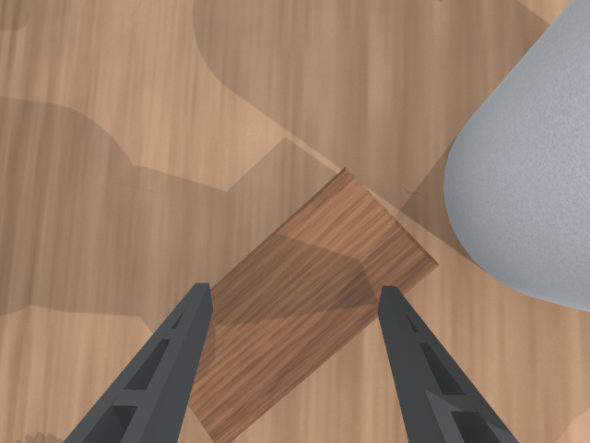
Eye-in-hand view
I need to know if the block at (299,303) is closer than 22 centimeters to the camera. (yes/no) yes
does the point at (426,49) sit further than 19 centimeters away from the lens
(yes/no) no
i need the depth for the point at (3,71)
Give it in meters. 0.159 meters
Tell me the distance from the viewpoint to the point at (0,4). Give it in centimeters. 16.4 centimeters
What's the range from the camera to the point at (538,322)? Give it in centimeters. 10.6 centimeters
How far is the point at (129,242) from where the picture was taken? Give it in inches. 5.4 inches
